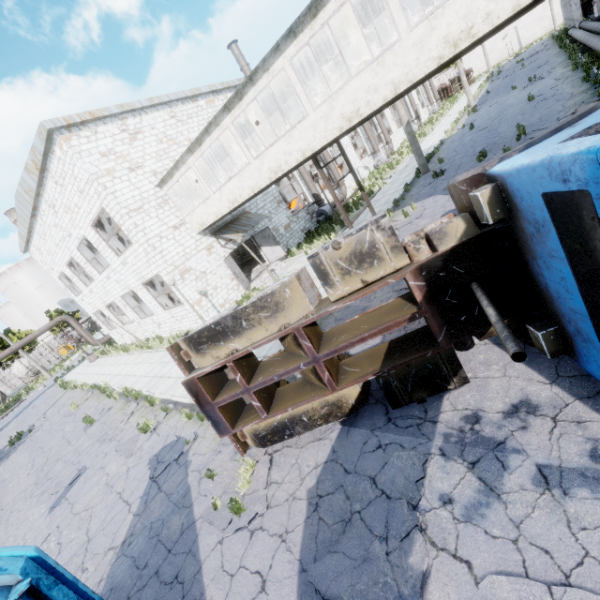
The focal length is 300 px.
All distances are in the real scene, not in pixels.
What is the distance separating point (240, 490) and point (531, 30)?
87.7 meters

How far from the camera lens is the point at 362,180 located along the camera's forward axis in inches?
1122

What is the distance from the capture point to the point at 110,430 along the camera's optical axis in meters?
12.2

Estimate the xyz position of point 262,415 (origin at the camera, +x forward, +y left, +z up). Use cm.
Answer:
(565, 71, -218)

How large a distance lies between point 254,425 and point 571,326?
209 inches

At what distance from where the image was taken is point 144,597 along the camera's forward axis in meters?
5.03

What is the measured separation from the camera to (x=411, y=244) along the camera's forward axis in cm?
452

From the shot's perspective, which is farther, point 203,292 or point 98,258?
point 98,258

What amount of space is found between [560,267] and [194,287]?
1529 centimetres

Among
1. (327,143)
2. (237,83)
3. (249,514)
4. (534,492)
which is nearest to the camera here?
(534,492)

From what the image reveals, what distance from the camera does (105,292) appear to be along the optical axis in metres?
22.0

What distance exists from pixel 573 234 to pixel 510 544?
11.1 ft

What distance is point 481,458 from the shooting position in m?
3.99

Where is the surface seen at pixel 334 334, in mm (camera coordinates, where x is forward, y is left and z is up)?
(5582, -637, -637)

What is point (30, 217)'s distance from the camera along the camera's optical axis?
19.6 m

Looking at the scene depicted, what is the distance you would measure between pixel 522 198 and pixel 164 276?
1570 centimetres

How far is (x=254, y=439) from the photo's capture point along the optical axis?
20.3ft

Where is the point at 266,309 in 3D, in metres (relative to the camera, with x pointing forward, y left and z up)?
(5.23, 0.58, -0.17)

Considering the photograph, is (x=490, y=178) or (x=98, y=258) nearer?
(x=490, y=178)

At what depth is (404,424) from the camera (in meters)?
5.04

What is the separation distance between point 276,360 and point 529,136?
15815mm

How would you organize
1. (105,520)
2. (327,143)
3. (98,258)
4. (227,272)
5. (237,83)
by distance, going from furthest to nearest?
(98,258) → (237,83) → (227,272) → (327,143) → (105,520)
